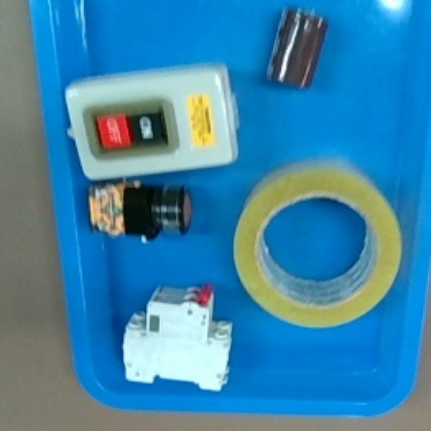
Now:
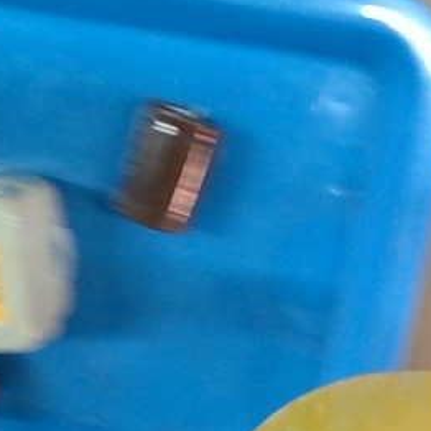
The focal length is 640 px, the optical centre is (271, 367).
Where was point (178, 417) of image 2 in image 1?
[305, 219]
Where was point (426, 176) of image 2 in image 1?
out of view
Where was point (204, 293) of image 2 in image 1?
[318, 132]
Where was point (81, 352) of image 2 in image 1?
[244, 181]
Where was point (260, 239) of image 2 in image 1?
[351, 92]
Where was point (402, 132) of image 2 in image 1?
out of view
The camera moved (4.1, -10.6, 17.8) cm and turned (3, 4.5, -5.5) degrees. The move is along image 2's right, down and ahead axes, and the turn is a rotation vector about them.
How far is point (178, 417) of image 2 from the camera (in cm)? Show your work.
Same point in image 1: (305, 219)
Lens distortion: small
With the camera's turn undone = (305, 219) rotated by (-3, -4.5, 5.5) degrees = (267, 256)
Shift in y = 256 - 417 = -161 px
Pixels from centre = 256 - 367 = -111 px
Depth = (focal length · move down - pixels from centre · move ahead) / shift = (640 · (-10.6) - (-111) · 17.8) / (-161) = (-6784 - (-1975.8)) / (-161) = -4808.2 / (-161) = 29.9 cm
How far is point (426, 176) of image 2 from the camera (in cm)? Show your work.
Same point in image 1: out of view, so can't triangulate
Depth by eye ≈ 23.0 cm
